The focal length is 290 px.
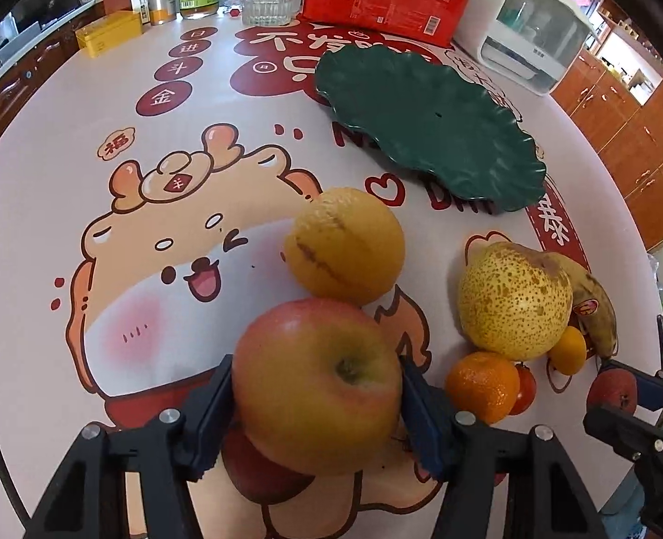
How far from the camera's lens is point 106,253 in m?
0.131

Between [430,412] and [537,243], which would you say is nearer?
[430,412]

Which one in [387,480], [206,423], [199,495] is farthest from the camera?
[387,480]

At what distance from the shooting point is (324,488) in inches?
4.20

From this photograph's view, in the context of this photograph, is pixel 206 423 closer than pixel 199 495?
Yes

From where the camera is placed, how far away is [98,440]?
1.92 inches

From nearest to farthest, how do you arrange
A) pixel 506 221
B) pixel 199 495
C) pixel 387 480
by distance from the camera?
pixel 199 495
pixel 387 480
pixel 506 221

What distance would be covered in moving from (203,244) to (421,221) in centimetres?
13.5

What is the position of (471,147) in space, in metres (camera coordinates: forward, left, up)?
(0.226, -0.129, 0.113)

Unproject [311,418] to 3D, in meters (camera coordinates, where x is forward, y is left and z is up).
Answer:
(0.071, 0.005, -0.041)

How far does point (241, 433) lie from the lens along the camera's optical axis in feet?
0.364

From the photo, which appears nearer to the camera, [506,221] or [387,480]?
[387,480]

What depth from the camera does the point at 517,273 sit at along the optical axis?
4.53 inches

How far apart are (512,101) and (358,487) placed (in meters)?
0.553

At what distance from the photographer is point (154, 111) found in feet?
0.611

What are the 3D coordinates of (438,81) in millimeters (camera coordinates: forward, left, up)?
(262, -126, 217)

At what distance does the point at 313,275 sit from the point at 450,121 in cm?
23.0

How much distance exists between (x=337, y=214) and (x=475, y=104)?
28.3 centimetres

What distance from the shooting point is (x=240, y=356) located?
85mm

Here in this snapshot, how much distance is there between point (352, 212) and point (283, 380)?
6.6 cm

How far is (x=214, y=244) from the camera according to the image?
14.7 centimetres

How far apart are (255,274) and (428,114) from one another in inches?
8.59

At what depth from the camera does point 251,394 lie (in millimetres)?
76
